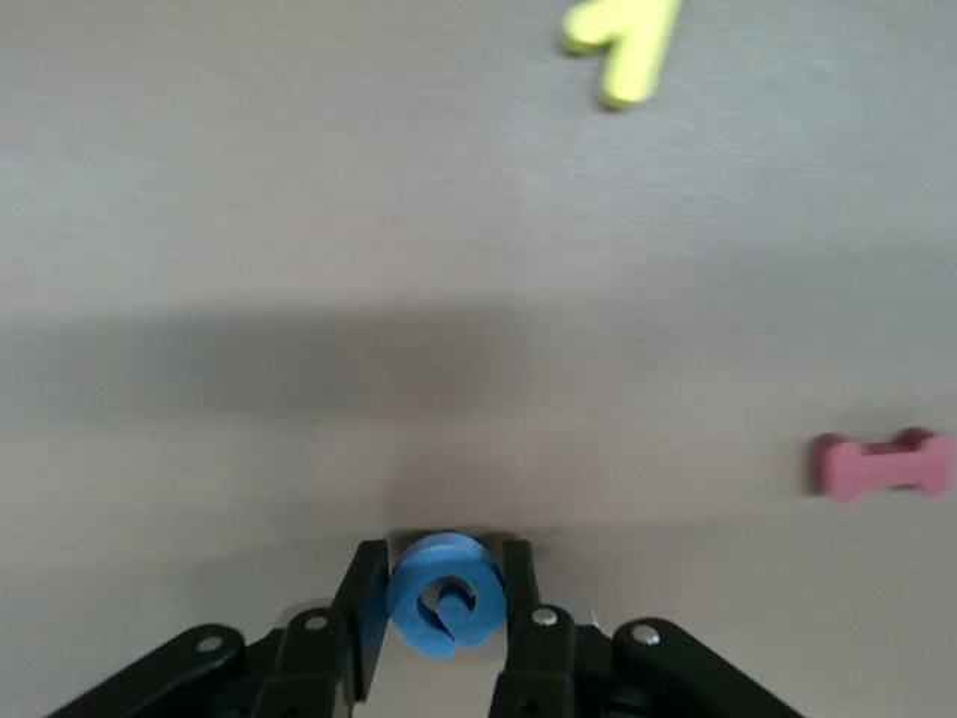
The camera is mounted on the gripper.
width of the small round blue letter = 1.2 inches.
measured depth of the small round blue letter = 5.7 inches.
